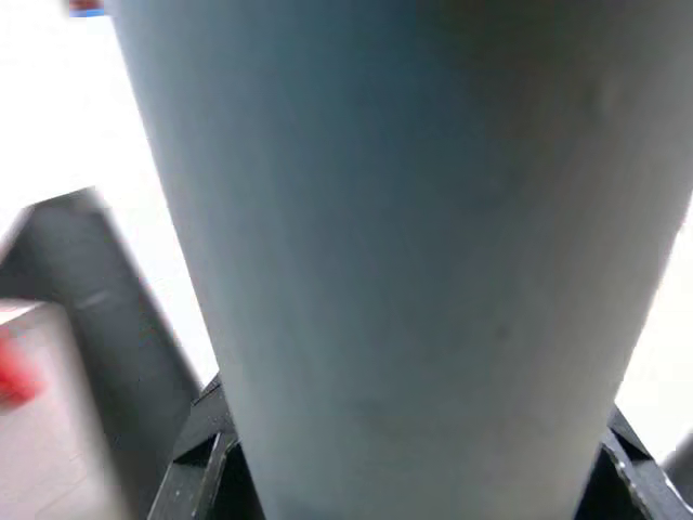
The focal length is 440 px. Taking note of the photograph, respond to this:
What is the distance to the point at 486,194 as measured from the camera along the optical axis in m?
0.040

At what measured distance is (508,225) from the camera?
0.134ft

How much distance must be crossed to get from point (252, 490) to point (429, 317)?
4.3 cm

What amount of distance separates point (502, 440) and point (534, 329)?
0.017 metres

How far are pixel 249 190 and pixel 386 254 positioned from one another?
0.015 metres

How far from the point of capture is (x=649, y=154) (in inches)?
1.61

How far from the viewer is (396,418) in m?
0.051

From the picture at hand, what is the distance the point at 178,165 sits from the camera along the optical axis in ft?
0.154

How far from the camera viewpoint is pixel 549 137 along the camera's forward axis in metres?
0.039

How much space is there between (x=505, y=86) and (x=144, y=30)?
0.034 m

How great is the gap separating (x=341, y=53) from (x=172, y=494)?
6.1 cm

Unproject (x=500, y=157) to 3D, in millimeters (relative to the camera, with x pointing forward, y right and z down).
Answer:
(39, 14, -9)

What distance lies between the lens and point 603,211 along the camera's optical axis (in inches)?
1.64

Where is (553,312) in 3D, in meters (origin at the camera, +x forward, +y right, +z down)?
(0.045, 0.021, 0.006)

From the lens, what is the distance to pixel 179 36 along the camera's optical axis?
0.042m

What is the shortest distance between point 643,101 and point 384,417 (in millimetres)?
41

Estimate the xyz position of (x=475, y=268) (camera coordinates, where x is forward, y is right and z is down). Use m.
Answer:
(0.042, 0.012, 0.001)

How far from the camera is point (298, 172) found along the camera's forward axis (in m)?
0.042

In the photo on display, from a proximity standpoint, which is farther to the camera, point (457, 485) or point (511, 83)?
point (457, 485)
